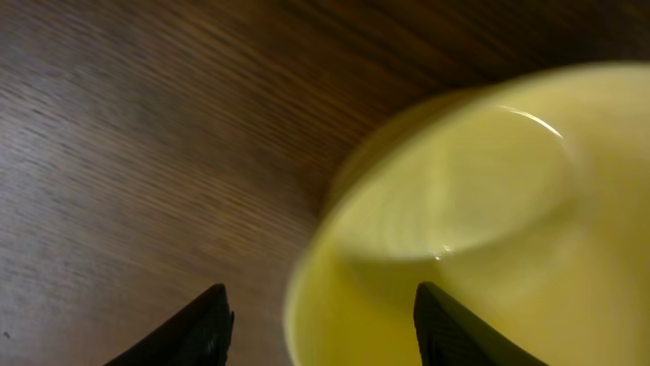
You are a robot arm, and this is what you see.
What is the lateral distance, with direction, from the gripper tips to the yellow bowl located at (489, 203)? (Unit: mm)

From here, 59 millimeters to the right.

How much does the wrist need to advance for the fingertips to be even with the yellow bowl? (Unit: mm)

The yellow bowl is 32 millimeters ahead.

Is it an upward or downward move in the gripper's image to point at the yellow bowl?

Camera frame says up.

